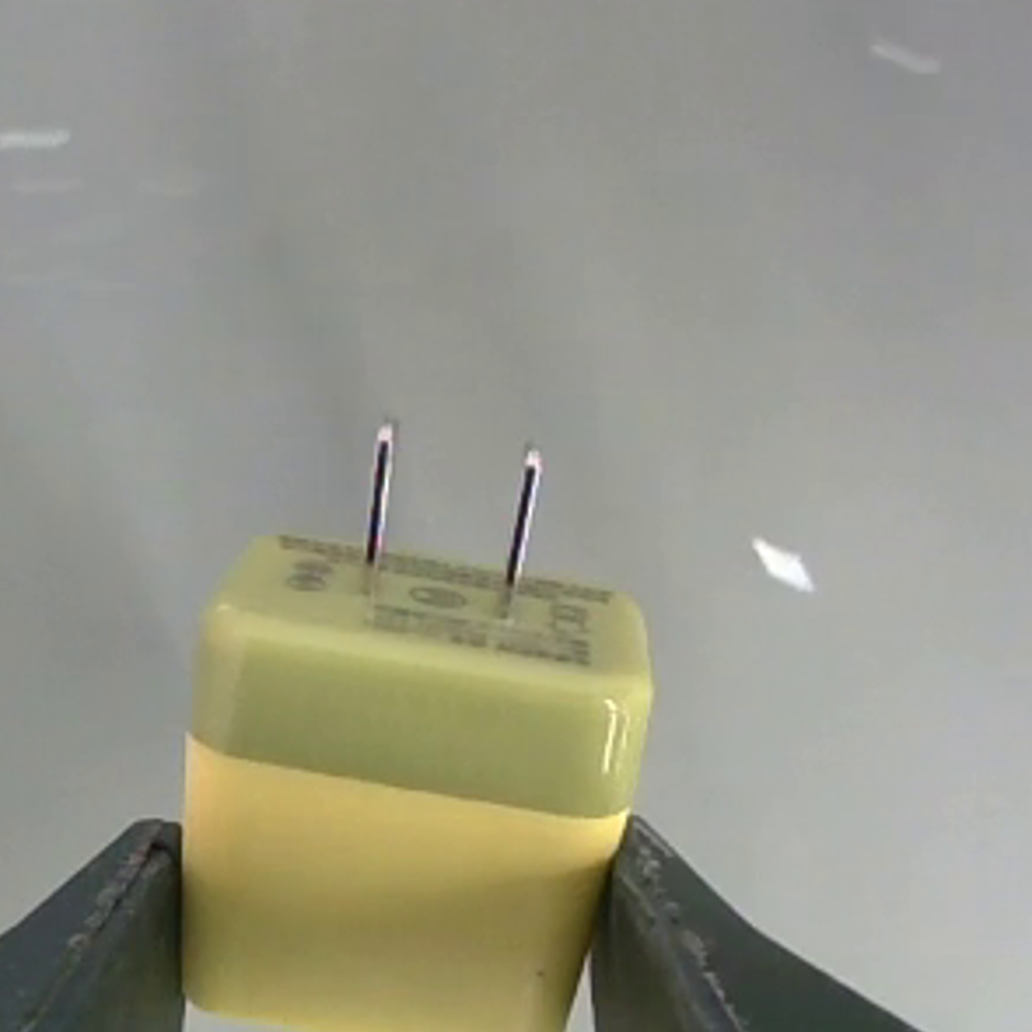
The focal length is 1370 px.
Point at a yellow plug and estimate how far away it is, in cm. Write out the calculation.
Pixel: (418, 729)
Edges: (193, 700), (633, 781)
Size in the image = √((633 - 193)² + (781 - 700)²) = 447 px
Actual size ≈ 4.0 cm
Distance = focal length × actual size / size in the image = 1370 × 4.0 / 447 = 12.3 cm
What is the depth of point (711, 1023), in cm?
8.9
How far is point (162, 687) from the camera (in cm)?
22.1
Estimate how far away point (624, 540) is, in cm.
23.6
